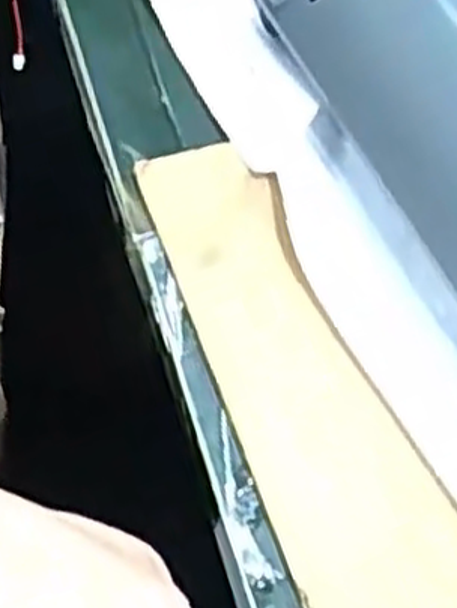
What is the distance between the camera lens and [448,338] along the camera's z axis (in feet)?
1.228

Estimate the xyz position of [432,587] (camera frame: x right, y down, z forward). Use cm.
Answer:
(6.3, 9.0, 33.5)

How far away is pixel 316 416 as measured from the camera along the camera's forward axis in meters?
0.357

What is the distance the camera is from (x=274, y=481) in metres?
0.343

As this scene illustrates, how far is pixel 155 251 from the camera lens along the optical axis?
372 mm

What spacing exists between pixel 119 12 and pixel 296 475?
0.207 metres

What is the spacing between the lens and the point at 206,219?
37.8cm

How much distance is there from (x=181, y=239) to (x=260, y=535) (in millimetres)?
109

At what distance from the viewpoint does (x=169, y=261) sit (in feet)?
1.207

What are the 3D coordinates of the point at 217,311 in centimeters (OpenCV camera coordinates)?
(-0.4, 0.3, 36.4)

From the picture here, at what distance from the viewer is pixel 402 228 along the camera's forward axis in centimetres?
38.5

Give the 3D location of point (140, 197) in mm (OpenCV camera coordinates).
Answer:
(-33, -40, 382)

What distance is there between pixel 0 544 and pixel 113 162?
19.3 cm

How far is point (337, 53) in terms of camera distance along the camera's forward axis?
1.251 feet

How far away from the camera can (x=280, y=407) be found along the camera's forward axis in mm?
355
